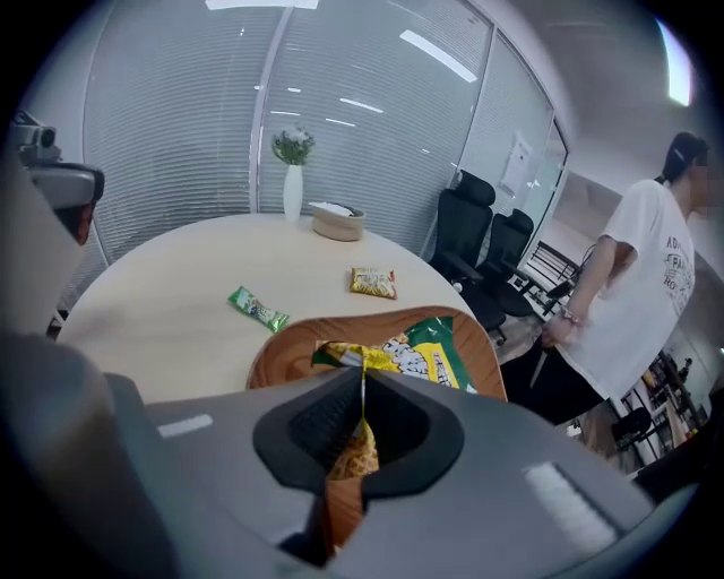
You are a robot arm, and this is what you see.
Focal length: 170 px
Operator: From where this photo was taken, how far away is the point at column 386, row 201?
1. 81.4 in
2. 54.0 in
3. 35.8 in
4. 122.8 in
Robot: 3
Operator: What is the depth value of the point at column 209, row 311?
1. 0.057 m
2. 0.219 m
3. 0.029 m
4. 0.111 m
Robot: 2
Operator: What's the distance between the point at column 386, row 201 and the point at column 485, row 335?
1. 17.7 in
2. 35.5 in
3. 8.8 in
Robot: 2
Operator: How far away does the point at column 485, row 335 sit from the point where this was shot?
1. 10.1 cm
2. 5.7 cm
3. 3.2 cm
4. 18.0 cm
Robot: 4
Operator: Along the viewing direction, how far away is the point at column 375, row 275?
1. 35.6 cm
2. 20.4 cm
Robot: 1
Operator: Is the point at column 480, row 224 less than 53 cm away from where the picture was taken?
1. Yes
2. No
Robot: 2
